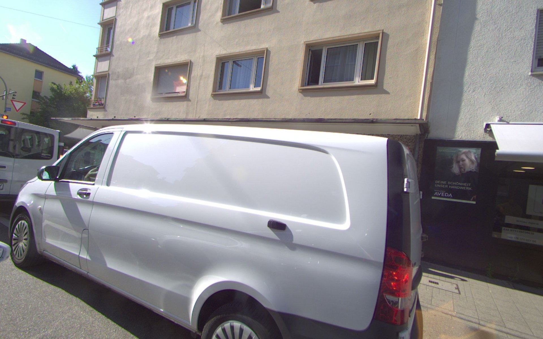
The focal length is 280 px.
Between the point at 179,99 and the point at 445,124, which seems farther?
the point at 179,99

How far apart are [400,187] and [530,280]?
6.33 metres

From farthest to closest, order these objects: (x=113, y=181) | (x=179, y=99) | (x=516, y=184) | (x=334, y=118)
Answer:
(x=516, y=184) > (x=179, y=99) > (x=334, y=118) > (x=113, y=181)

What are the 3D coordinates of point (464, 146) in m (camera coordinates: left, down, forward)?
(-4.33, -0.67, 6.29)

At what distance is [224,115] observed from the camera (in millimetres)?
10145

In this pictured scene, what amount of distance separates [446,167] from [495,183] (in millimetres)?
942

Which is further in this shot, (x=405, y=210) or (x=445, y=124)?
(x=445, y=124)

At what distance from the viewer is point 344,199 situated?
1.54 m

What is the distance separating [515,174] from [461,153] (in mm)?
9268

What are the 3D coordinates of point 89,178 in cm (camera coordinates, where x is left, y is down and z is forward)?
(193, 1, 294)

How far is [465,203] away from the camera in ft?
20.4

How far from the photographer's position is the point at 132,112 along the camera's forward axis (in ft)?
43.0

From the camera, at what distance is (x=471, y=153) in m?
6.26

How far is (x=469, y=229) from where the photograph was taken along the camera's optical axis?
6.19 metres

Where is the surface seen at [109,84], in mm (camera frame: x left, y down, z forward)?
(8376, -4573, 14326)

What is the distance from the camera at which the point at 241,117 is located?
9710mm

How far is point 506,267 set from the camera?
5838mm

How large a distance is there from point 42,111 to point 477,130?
163 ft

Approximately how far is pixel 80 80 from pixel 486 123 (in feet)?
169

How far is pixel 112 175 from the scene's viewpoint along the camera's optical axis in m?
2.75

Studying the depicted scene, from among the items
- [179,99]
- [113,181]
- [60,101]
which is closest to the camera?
[113,181]

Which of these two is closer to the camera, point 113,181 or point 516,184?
point 113,181

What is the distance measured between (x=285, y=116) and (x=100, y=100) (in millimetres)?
11358
